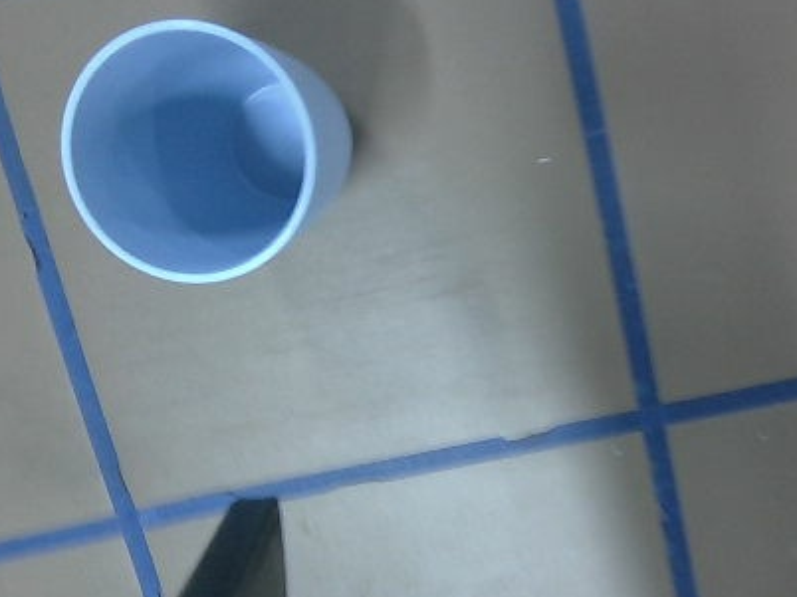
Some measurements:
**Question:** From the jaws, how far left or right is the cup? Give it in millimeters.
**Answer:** Something like 127 millimeters left.

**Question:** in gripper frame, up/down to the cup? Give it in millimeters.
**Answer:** The cup is 51 millimeters up.

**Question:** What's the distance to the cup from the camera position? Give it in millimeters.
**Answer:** 366 millimeters or so.

